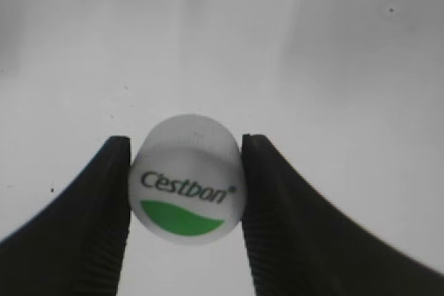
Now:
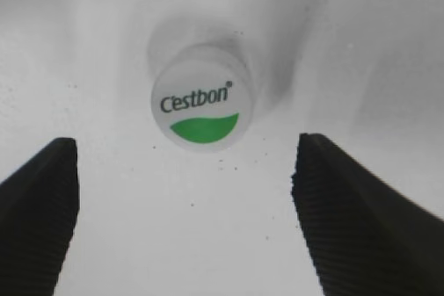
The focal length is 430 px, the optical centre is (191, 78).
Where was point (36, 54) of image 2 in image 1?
[19, 54]
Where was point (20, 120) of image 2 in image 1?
[12, 111]
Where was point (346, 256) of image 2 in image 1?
on the gripper
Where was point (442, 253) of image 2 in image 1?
on the gripper
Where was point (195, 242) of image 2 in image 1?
hidden
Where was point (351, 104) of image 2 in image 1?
[270, 64]
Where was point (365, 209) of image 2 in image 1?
on the gripper
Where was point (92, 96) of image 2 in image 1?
[68, 83]
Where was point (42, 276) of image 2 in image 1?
on the gripper
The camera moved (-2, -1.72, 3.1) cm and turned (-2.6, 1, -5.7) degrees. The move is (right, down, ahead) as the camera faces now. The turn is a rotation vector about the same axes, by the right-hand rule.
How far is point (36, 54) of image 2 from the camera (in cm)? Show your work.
Match in image 1: (19, 54)
Lens distortion: small
With the camera's turn undone = (19, 54) rotated by (2.6, -1, 5.7) degrees = (14, 17)
Parallax in y = 17 - 54 = -37 px
Pixels from centre = 17 - 78 = -61 px
Depth = (focal length * move down - pixels from centre * move ahead) / parallax = (430 * (-1.72) - (-61) * 3.1) / (-37) = (-739.6 - (-189.1)) / (-37) = -550.5 / (-37) = 14.9 cm
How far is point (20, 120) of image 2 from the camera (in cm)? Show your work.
Match in image 1: (12, 111)
Lens distortion: small
With the camera's turn undone = (12, 111) rotated by (2.6, -1, 5.7) degrees = (2, 73)
Parallax in y = 73 - 120 = -47 px
Pixels from centre = 73 - 78 = -5 px
Depth = (focal length * move down - pixels from centre * move ahead) / parallax = (430 * (-1.72) - (-5) * 3.1) / (-47) = (-739.6 - (-15.5)) / (-47) = -724.1 / (-47) = 15.4 cm
